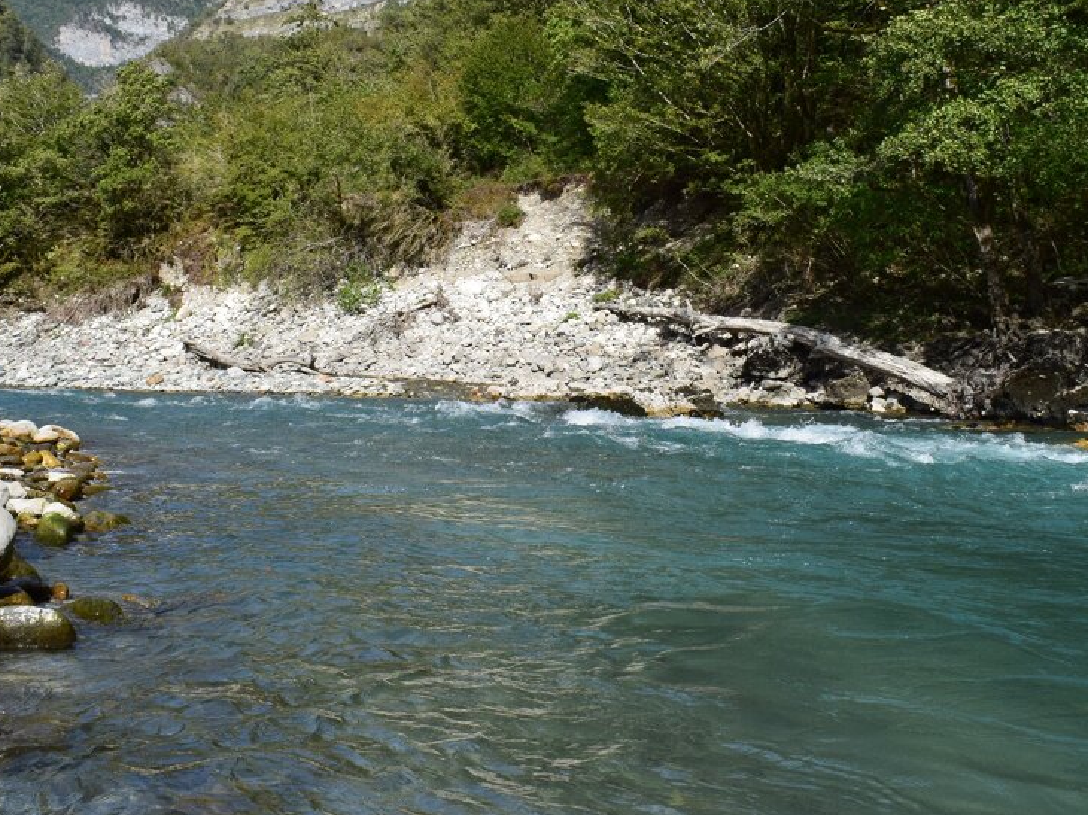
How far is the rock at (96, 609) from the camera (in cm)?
583.6
